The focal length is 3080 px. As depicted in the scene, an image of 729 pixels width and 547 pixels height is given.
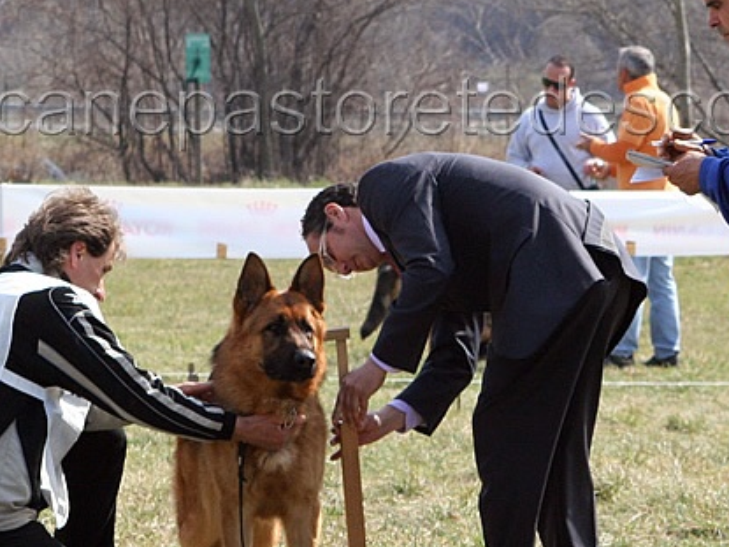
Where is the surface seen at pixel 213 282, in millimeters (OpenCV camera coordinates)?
(-1541, 90, 31384)

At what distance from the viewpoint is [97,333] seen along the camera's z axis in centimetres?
928

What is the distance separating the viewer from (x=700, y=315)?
27933 mm

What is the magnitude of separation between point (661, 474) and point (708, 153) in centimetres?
620

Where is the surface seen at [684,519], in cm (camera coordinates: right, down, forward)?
(138, 106, 1326)

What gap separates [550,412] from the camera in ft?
30.7

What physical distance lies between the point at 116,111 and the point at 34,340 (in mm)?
43980

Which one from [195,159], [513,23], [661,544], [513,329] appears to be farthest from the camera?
[513,23]

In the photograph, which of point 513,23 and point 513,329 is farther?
point 513,23

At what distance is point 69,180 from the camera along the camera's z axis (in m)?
49.7

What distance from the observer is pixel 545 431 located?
30.7 feet

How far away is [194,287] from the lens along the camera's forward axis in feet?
101

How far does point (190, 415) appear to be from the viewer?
9425 mm

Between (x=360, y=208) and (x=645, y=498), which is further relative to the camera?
(x=645, y=498)

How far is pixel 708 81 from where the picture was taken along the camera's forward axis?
189 feet

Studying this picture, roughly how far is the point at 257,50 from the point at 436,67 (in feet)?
19.0

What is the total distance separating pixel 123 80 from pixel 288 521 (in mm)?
44678

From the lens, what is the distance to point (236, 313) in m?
10.0

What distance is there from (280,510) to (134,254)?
1014cm

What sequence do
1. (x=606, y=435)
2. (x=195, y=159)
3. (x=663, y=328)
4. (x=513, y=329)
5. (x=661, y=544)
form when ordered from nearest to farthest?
1. (x=513, y=329)
2. (x=661, y=544)
3. (x=606, y=435)
4. (x=663, y=328)
5. (x=195, y=159)

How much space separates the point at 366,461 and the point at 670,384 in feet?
17.4

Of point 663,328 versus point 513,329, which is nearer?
point 513,329

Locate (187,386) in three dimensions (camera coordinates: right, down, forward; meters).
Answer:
(-0.60, 0.38, 10.42)
